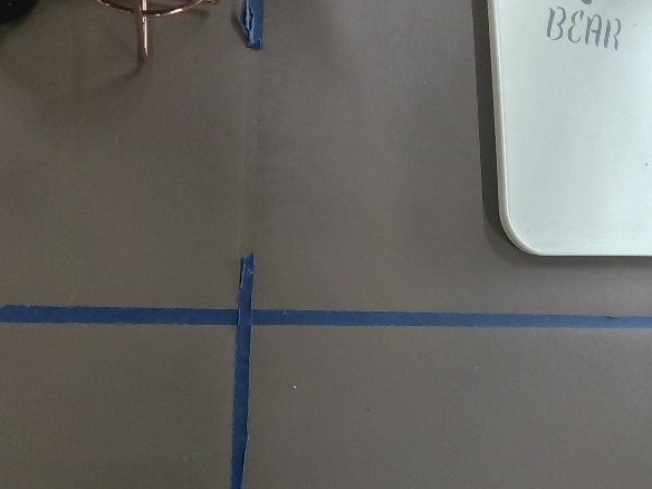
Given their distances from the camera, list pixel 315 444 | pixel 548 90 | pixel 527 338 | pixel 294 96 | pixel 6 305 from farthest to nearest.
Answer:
pixel 548 90 → pixel 527 338 → pixel 294 96 → pixel 315 444 → pixel 6 305

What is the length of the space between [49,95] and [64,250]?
0.299 feet

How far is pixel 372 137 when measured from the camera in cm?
36.9

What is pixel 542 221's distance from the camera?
0.406 meters

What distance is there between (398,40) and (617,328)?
11.45 inches

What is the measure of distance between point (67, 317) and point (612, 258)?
40.8 cm

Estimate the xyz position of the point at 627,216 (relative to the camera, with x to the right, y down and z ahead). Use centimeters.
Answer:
(25.5, -2.4, 43.7)

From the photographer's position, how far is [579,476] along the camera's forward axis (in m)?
0.395

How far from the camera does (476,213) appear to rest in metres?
0.390

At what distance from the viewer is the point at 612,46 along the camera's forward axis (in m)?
0.453

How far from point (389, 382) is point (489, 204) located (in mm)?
154

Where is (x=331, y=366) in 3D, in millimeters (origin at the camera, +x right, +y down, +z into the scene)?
(3, 81, 341)

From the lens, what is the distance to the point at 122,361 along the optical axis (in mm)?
301

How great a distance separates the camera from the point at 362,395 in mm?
346

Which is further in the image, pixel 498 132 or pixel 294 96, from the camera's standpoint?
pixel 498 132

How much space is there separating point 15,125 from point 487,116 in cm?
32.1

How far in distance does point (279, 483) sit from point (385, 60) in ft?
0.976

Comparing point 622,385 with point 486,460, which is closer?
point 486,460

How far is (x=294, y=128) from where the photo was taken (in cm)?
35.1

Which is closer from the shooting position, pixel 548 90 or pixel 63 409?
pixel 63 409

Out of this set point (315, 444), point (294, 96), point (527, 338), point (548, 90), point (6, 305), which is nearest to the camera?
point (6, 305)

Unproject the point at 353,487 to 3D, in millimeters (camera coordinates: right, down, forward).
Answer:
(18, 159, 337)

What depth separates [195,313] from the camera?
12.48 inches
